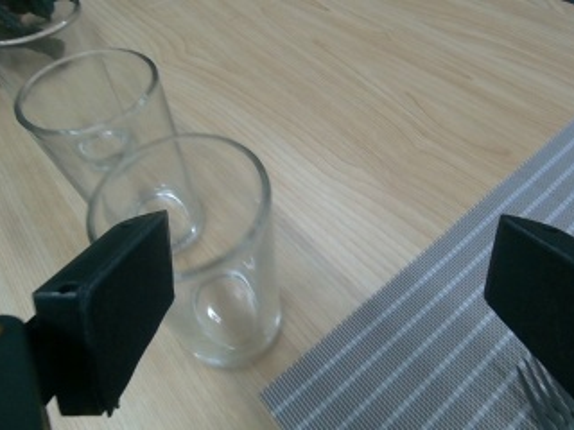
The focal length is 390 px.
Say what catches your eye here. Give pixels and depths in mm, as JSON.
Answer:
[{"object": "fork", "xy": [553, 404], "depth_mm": 185}]

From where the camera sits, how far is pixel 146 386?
201mm

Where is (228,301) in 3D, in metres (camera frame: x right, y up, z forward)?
(-0.021, -0.032, 0.144)

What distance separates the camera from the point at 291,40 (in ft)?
1.295

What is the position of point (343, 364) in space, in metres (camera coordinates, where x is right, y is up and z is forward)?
(0.030, -0.079, 0.203)

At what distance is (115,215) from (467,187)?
0.229m

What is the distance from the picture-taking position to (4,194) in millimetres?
286

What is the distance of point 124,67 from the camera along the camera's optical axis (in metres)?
0.195

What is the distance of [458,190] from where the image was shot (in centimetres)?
26.9

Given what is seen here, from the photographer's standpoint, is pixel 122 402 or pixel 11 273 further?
pixel 11 273

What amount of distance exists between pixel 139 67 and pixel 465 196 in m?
0.217

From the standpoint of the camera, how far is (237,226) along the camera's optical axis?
20.7cm

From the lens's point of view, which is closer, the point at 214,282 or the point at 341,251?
the point at 214,282

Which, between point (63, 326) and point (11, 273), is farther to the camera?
point (11, 273)

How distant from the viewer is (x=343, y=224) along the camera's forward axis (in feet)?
0.839

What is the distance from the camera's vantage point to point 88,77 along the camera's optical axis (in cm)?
19.9

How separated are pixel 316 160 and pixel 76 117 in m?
0.159

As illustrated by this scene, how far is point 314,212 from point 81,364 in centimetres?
20.8
